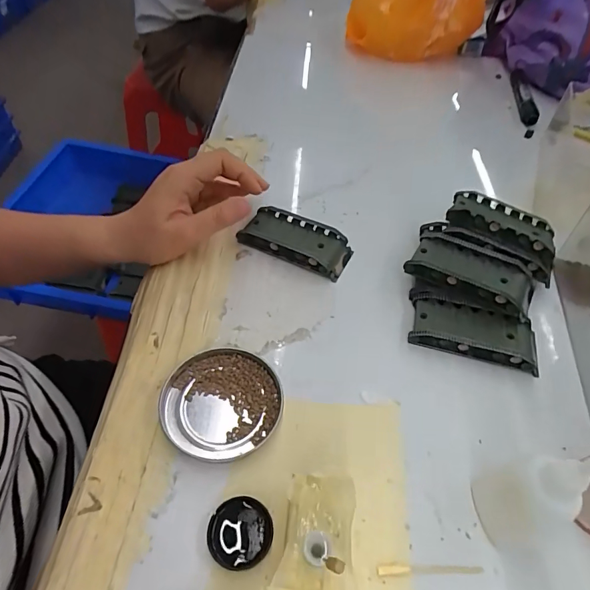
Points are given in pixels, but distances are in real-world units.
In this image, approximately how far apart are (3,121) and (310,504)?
1.90 metres

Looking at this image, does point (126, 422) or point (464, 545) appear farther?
point (126, 422)

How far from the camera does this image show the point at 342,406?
295 millimetres

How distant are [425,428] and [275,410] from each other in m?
0.10

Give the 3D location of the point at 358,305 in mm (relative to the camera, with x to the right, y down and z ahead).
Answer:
(52, 9, 350)

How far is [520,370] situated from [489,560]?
136 millimetres

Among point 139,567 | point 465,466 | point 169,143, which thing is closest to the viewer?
point 139,567

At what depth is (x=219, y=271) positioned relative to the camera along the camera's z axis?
14.26 inches

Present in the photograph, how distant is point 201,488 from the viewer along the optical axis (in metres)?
0.25

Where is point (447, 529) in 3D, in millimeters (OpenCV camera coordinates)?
(90, 138, 248)

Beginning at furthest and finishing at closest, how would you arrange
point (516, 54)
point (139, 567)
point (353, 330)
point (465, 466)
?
point (516, 54) > point (353, 330) > point (465, 466) > point (139, 567)

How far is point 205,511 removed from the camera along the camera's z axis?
0.24 meters

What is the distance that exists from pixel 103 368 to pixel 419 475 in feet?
1.24

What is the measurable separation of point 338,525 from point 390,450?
0.07 m

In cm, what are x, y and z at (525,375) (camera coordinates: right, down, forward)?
(17.3, 6.0, 31.7)

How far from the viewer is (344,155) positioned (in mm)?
1018

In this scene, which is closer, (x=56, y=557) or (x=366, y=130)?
(x=56, y=557)

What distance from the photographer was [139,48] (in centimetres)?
107.2

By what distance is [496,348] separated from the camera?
0.31 m

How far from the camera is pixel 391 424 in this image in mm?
288

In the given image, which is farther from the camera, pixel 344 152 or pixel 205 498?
pixel 344 152

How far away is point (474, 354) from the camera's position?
31.9 cm
